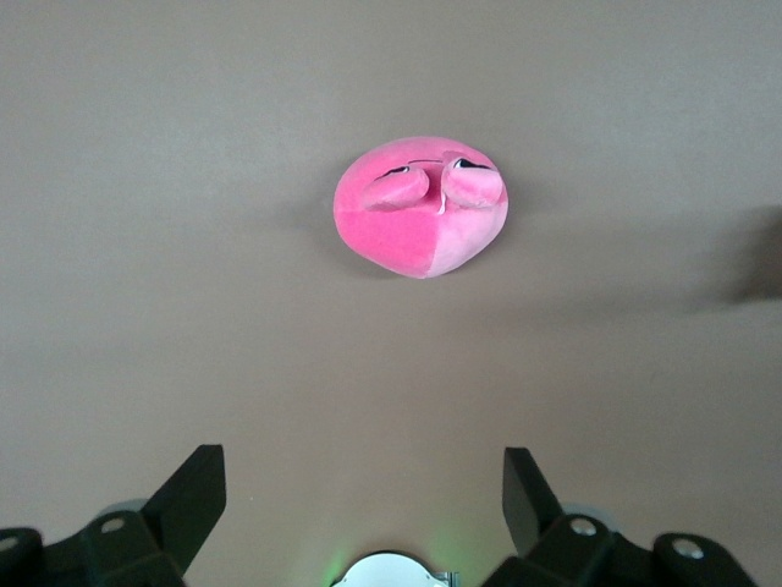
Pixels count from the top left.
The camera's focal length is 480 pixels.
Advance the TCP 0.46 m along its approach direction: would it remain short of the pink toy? no
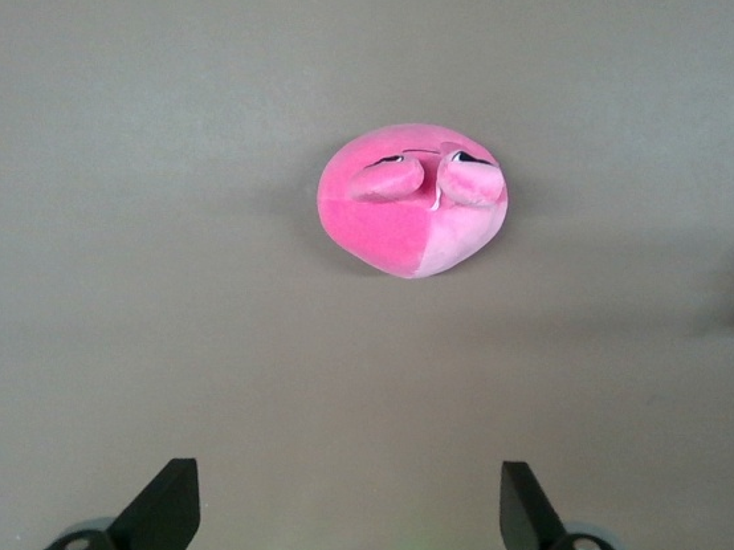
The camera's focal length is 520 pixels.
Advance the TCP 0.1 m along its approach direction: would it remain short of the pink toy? yes
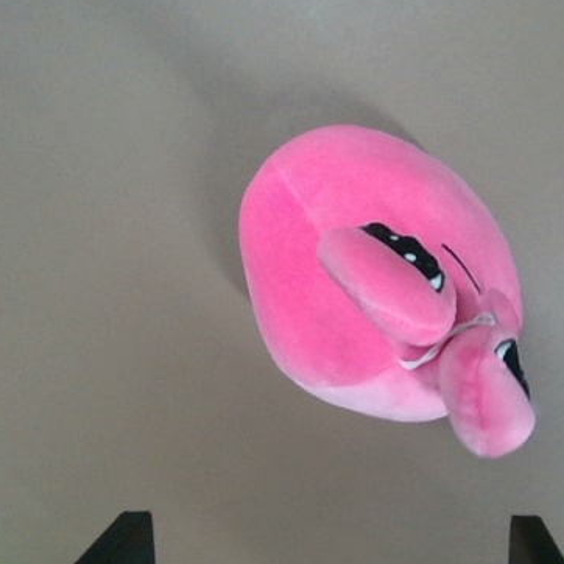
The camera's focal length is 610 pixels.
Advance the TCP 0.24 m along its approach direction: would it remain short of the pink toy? no
